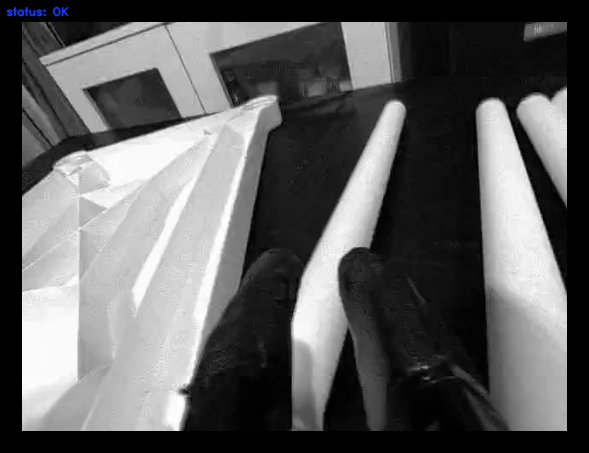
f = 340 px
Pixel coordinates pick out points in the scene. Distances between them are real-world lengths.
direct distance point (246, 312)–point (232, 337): 0.9 cm
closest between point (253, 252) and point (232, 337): Point (232, 337)
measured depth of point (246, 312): 8.1 cm
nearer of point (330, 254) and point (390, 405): Point (390, 405)
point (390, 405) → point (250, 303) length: 4.0 cm
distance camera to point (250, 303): 8.5 cm
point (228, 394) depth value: 6.3 cm
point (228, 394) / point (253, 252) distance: 22.8 cm
